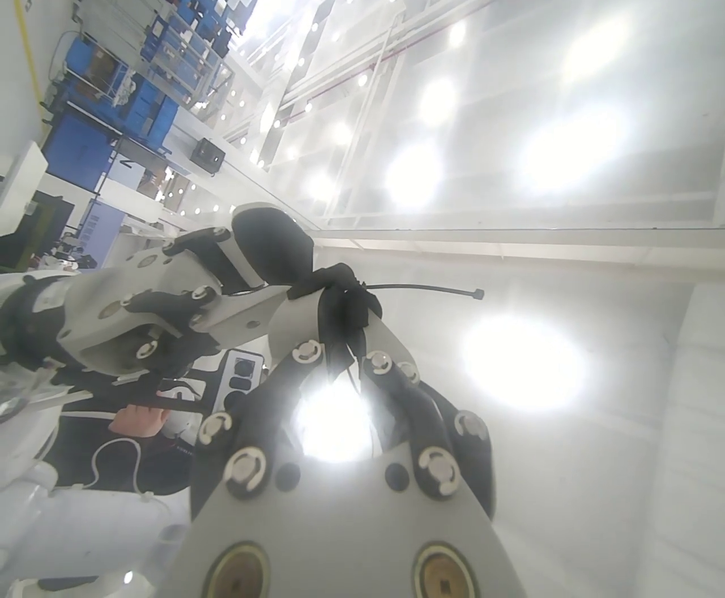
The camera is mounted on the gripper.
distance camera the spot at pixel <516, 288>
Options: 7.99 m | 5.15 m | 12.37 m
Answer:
5.15 m
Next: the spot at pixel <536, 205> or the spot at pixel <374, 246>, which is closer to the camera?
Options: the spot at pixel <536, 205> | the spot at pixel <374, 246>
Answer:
the spot at pixel <536, 205>
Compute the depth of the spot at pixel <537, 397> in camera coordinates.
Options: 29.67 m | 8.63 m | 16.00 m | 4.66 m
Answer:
4.66 m
